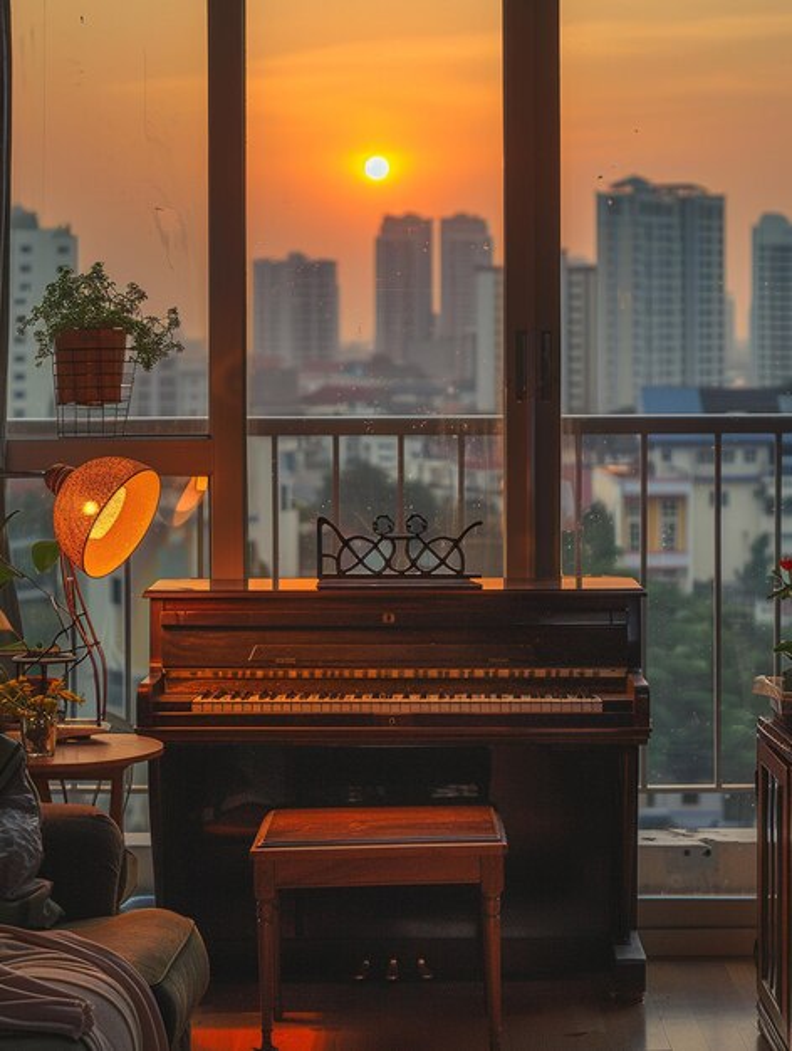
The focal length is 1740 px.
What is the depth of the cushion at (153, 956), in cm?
313.5
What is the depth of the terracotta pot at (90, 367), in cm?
437.9
